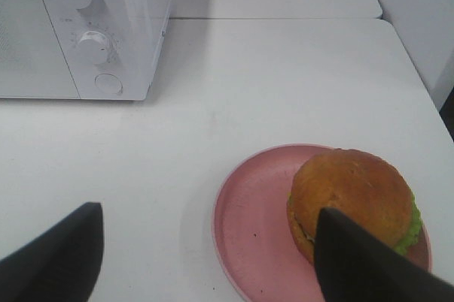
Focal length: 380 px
For the hand to aim right at the microwave at pixel (61, 32), up or down according to its camera?
Answer: up
In 3D, how far are the fingertips from the round button at pixel (108, 83) in cm?
Answer: 41.5
gap between jaw tips and the dial at pixel (95, 46) in cm?
Answer: 37.2
